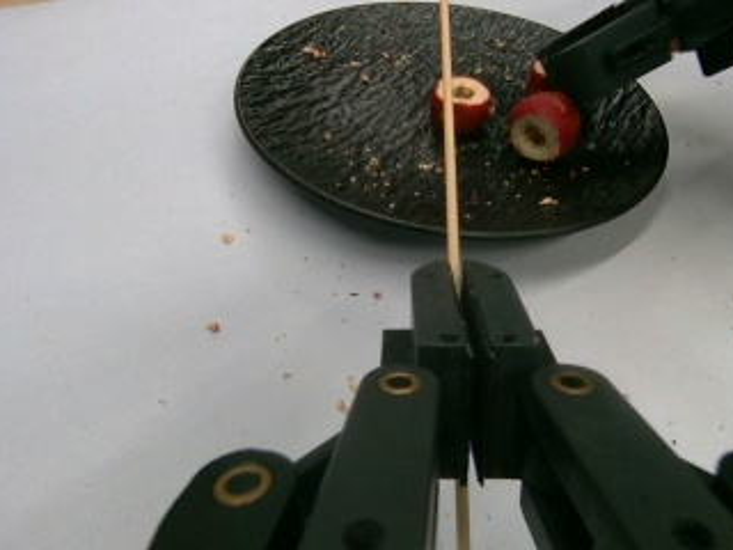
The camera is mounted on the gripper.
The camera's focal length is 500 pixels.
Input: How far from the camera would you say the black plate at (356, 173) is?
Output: Approximately 0.208 m.
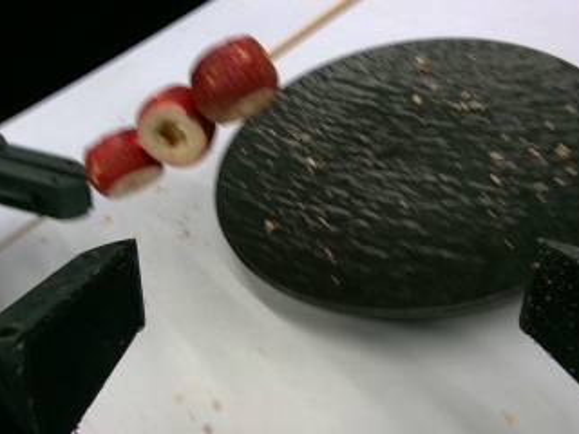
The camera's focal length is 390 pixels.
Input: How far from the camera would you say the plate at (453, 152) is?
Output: Approximately 0.211 m.
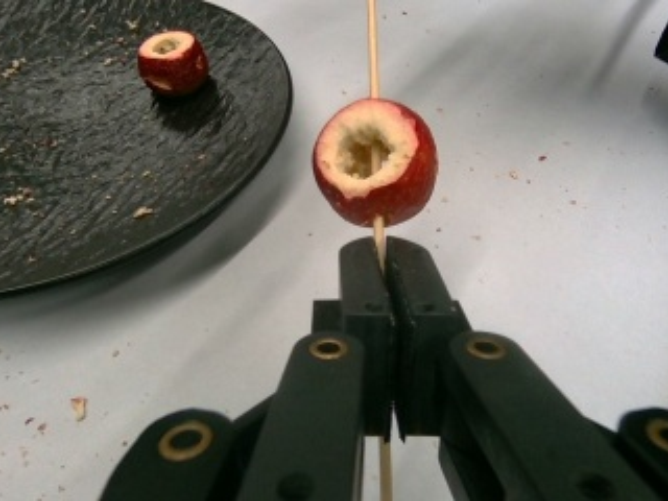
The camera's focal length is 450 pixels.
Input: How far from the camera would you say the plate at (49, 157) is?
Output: Approximately 0.190 m.
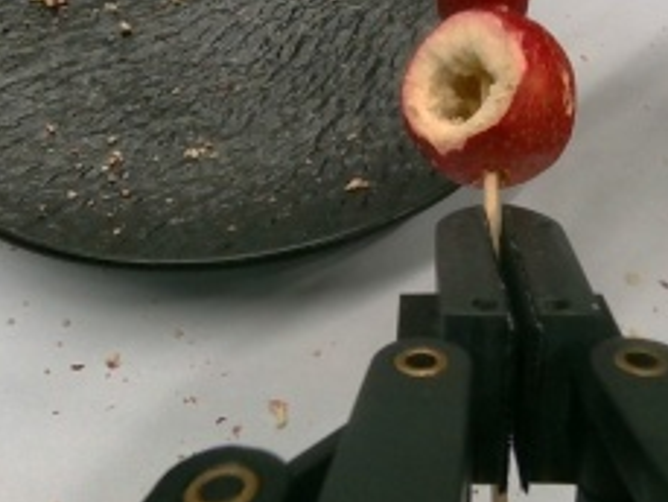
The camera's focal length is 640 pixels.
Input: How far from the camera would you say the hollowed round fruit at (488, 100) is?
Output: Approximately 0.094 m.
